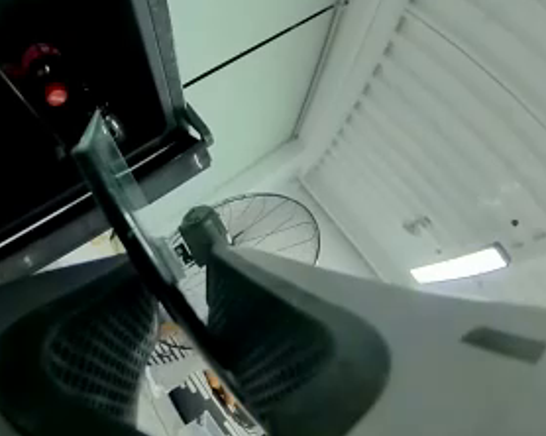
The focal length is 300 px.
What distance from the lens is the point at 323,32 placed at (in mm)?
1809

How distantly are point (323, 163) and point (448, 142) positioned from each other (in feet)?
5.815

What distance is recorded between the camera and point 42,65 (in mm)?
267

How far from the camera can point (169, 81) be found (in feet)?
0.948

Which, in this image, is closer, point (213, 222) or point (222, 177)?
point (213, 222)

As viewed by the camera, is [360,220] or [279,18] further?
[360,220]

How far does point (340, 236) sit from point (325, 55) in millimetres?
2511

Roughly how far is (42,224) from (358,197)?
3666 millimetres

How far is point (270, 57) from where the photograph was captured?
1.627 m

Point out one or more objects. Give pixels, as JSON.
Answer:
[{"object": "shelf", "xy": [126, 209]}]

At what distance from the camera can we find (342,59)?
206.6 centimetres

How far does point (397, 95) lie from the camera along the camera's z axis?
7.524 ft

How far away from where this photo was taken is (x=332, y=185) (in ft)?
13.133

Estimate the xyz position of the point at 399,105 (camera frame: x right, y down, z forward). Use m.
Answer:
(1.067, -0.837, 2.346)

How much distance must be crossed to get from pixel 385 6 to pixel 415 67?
0.544 metres

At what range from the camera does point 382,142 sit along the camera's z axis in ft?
9.209

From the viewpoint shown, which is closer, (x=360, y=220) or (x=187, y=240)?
(x=187, y=240)

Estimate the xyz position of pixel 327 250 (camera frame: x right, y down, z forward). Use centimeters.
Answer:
(67.5, 41.2, 402.9)
